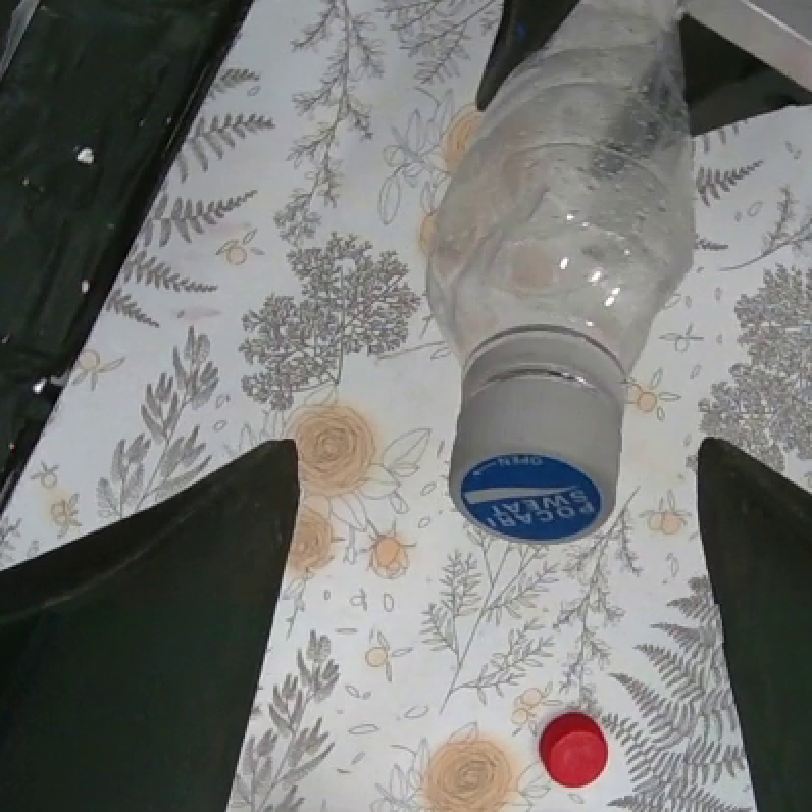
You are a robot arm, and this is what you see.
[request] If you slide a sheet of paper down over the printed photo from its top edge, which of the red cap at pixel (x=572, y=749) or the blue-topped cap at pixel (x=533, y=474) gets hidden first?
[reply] the blue-topped cap
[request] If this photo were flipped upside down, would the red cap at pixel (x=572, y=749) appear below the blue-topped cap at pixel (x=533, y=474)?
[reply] no
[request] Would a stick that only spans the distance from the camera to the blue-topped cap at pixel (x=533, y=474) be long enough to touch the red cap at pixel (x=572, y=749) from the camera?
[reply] no
